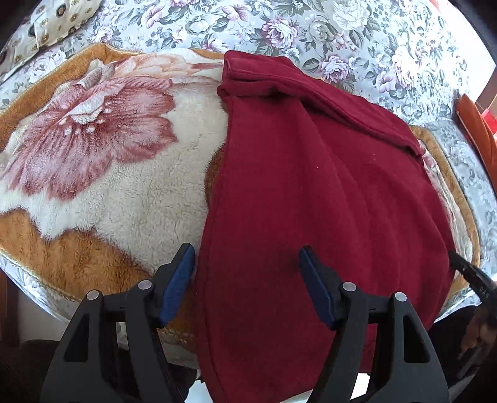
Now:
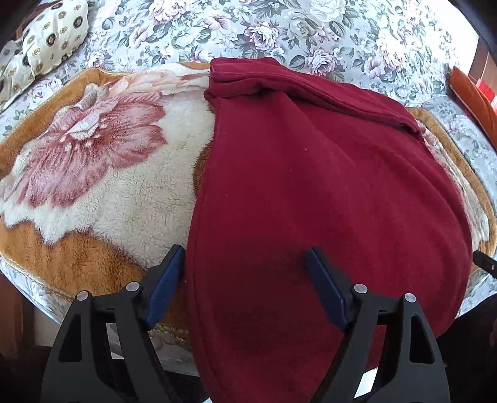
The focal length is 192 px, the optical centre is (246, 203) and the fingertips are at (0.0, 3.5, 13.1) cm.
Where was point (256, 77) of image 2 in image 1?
[274, 80]
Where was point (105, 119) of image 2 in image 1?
[110, 103]
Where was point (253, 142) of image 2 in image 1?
[267, 153]
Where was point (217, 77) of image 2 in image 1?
[234, 75]
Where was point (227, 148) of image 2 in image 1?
[240, 154]
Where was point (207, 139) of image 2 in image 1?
[219, 141]
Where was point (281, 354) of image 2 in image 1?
[278, 359]
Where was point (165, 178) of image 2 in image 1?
[175, 181]
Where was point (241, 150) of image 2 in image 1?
[255, 160]
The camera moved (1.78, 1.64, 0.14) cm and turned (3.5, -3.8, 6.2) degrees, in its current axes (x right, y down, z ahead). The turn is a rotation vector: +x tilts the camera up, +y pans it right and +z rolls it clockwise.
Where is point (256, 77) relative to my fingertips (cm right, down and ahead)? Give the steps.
Match in image 1: (274, 80)
Lens distortion: noticeable, but triangulation still works here
With the camera's turn undone = (274, 80) rotated by (-3.5, 3.8, -6.2) degrees = (273, 92)
Disparity in x = 273 - 256 = 17 px
Pixels from centre = 273 - 246 = 27 px
Depth = (focal length · move right - pixels from centre · move ahead) / disparity = (192 · 1.78 - 27 · 0.14) / 17 = (341.76 - 3.78) / 17 = 337.98 / 17 = 19.9 cm
Right of the camera ≈ 1.3 cm
Down from the camera ≈ -15.5 cm
From the fingertips = (right, down, depth) - fingertips = (1.3, -15.5, 19.9) - (0.0, 3.5, 13.1) = (1.3, -19.0, 6.8) cm
Between the fingers? no
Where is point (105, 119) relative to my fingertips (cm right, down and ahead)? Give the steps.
Match in image 1: (110, 103)
Lens distortion: too large to triangulate
Depth ≈ 18.1 cm
Right of the camera ≈ -18.2 cm
Down from the camera ≈ -10.9 cm
From the fingertips = (right, down, depth) - fingertips = (-18.2, -10.9, 18.1) - (0.0, 3.5, 13.1) = (-18.2, -14.4, 5.0) cm
Between the fingers? no
